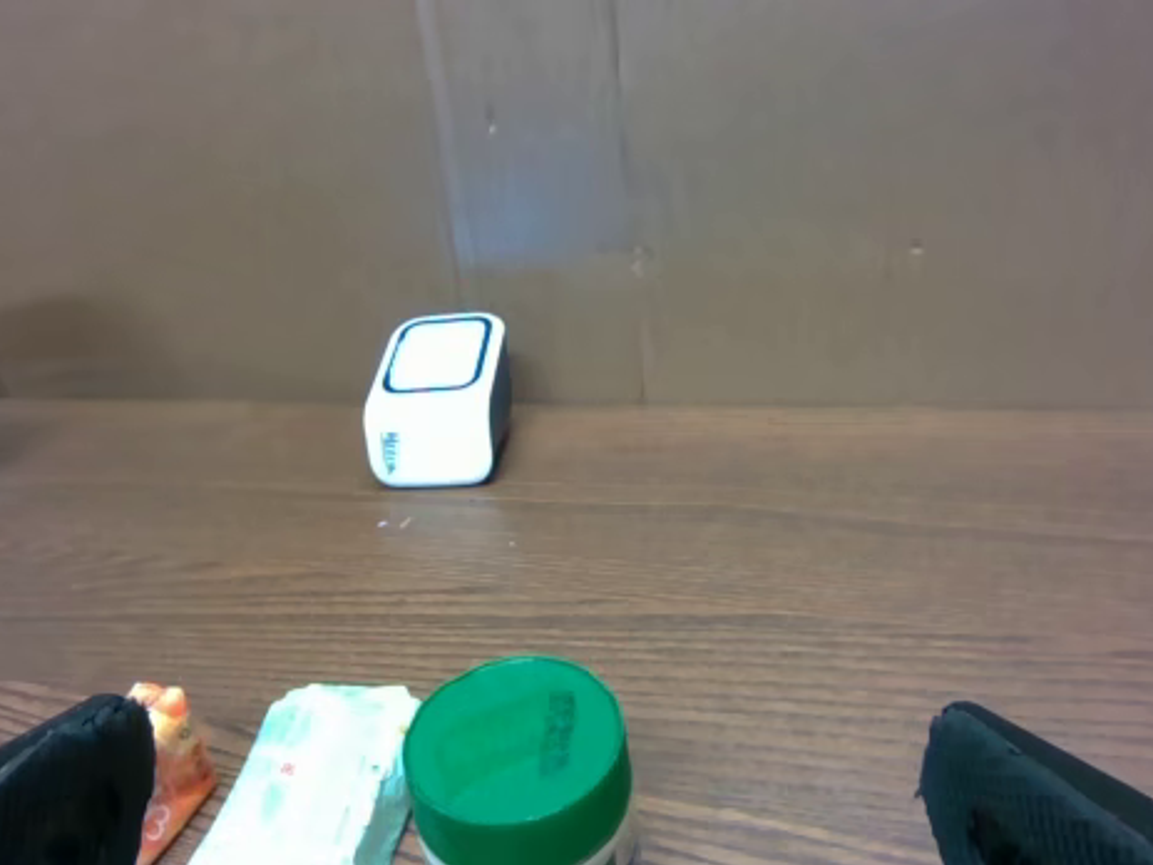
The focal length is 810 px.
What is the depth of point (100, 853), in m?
0.085
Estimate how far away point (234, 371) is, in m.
0.796
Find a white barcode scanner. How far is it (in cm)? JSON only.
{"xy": [436, 418], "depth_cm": 54.2}
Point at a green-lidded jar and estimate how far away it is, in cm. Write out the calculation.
Position in the image: (518, 761)
Edge pixels: (410, 789), (630, 770)
Apparent span = √((630 - 410)² + (789 - 770)²) = 221 px
Real span ≈ 6.2 cm
Distance from the camera = focal length × real span / apparent span = 810 × 6.2 / 221 = 22.7 cm
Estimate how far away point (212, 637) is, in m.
0.437
